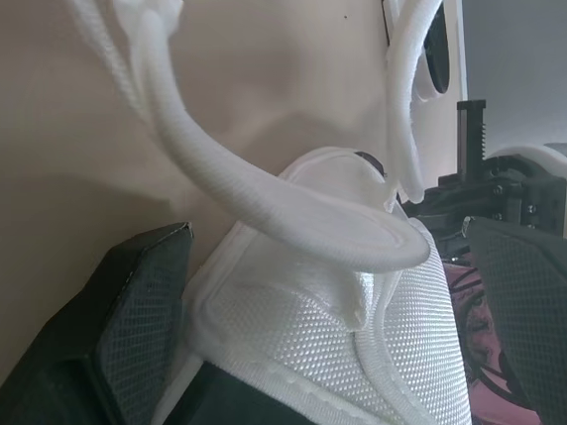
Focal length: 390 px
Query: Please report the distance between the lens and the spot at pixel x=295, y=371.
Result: 8.1 cm
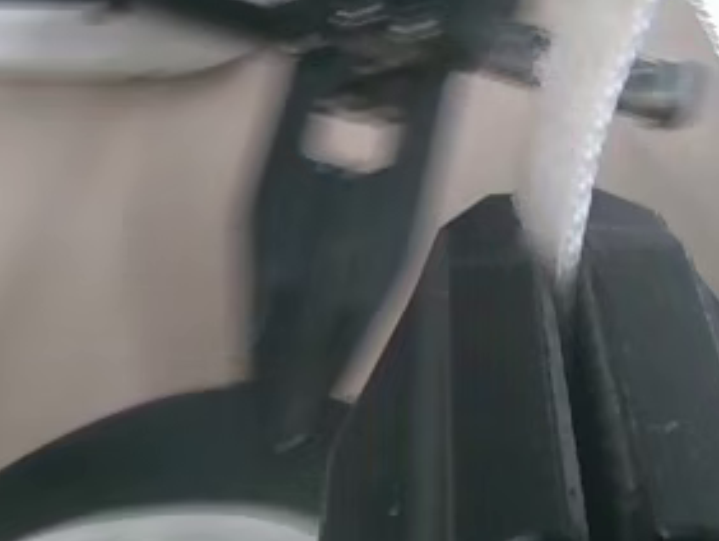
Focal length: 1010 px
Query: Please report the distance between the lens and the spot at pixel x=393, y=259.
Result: 17.8 cm
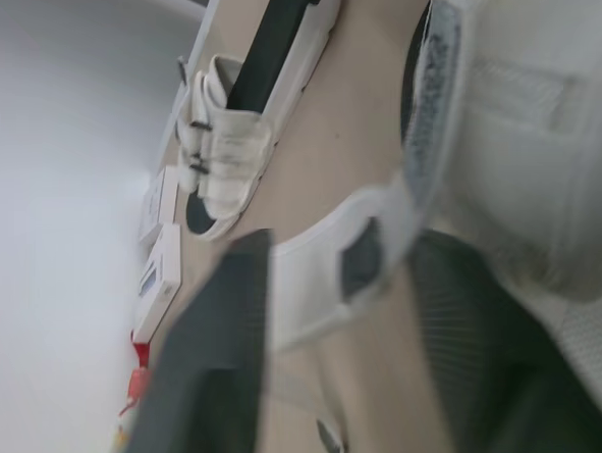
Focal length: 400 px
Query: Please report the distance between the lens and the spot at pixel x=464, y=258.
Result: 7.5 cm
